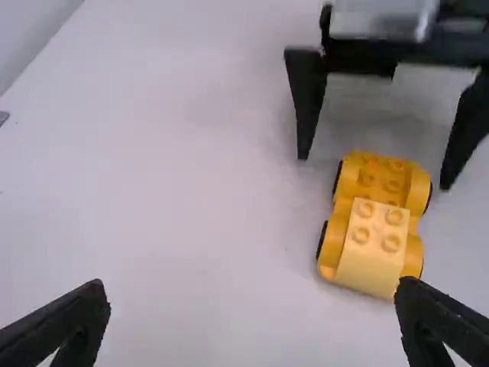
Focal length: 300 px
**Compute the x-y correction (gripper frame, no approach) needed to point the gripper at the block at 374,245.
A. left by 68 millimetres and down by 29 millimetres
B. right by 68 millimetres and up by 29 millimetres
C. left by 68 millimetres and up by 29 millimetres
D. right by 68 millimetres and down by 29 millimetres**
D

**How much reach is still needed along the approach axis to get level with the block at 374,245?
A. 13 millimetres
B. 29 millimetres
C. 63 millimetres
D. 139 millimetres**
C

